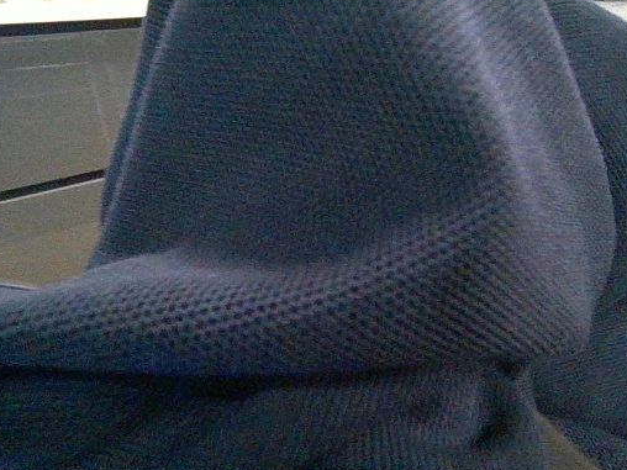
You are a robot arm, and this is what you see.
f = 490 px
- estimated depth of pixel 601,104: 83 mm.
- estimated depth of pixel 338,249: 62 mm.
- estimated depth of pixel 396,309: 57 mm.
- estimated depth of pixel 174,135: 76 mm.
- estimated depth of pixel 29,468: 62 mm.
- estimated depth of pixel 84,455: 63 mm.
